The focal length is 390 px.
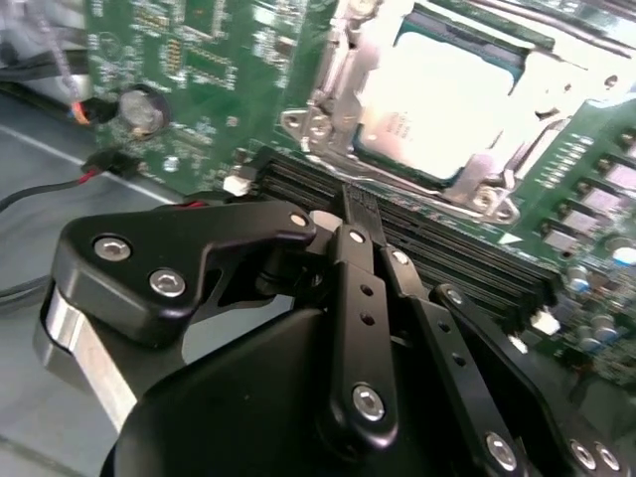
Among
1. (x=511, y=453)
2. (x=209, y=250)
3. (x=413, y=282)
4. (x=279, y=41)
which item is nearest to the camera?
(x=511, y=453)

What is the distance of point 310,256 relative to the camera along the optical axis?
0.114 metres

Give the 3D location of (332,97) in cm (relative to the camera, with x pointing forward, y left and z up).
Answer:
(14.4, -0.6, 5.1)

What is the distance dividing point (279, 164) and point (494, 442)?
0.433ft

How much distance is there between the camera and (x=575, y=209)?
14.2cm

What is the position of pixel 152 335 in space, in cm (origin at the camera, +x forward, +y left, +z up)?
(6.9, 2.9, -1.7)

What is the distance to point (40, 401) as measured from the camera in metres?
0.121

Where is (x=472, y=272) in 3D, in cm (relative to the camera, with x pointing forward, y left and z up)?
(17.8, -7.0, -1.7)

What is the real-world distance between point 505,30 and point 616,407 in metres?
0.185

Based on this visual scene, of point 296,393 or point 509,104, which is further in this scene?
point 509,104

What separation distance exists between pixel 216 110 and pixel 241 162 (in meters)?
0.025

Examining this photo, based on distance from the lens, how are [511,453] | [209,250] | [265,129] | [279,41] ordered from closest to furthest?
[511,453] < [209,250] < [279,41] < [265,129]

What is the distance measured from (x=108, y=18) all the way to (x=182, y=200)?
0.276ft

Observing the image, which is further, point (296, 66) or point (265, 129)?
point (265, 129)

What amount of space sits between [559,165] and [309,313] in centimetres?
11.1

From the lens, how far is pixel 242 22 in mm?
143

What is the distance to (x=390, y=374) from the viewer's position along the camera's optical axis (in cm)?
7.2

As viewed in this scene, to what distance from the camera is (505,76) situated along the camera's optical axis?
4.83 inches

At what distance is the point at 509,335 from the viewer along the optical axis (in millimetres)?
178

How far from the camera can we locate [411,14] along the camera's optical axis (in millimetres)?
122

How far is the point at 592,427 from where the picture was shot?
0.085m
